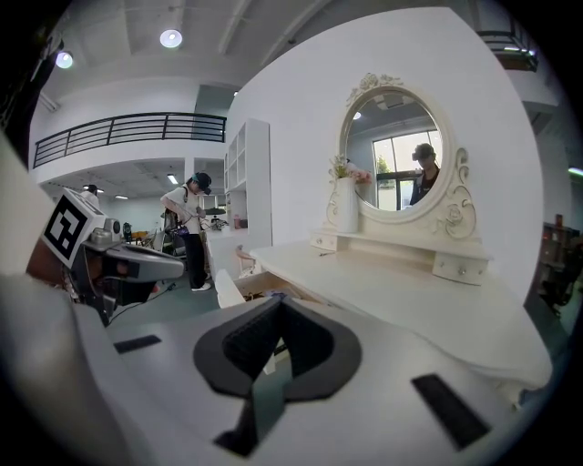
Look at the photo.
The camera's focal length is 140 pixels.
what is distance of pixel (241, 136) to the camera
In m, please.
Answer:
1.282
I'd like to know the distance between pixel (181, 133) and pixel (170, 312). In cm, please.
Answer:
365.4
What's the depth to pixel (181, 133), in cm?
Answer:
234.8
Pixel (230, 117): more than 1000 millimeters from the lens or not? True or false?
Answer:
true
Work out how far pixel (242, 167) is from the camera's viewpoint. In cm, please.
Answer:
132.6
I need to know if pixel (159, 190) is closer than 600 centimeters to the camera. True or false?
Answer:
true
